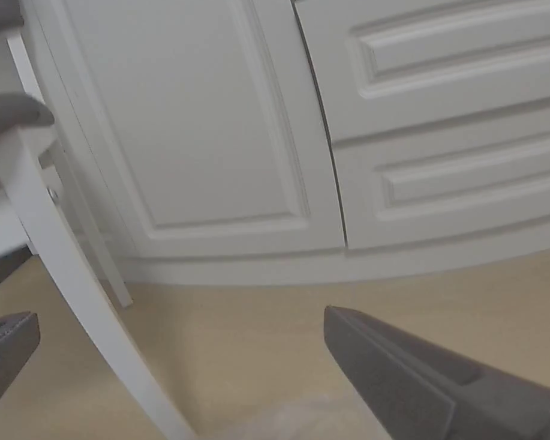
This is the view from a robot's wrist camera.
(1) What's the range from the camera to pixel 427,71?
A. 350 mm B. 1007 mm C. 708 mm D. 498 mm
Solution: A
(2) Estimate the real-world distance between pixel 432,123 and pixel 273,205.
A. 819 mm B. 1477 mm C. 454 mm D. 252 mm
Solution: D
(3) Say the depth of pixel 273,205.
A. 492 mm B. 237 mm
Solution: A
(4) Depth reading at pixel 238,271?
A. 184 mm B. 103 mm C. 589 mm D. 329 mm
Solution: C
(5) What's the distance from my viewpoint to pixel 380,259?
A. 828 mm B. 528 mm
Solution: B
(6) i need the depth for pixel 218,96
A. 861 mm B. 1840 mm C. 403 mm
Solution: C
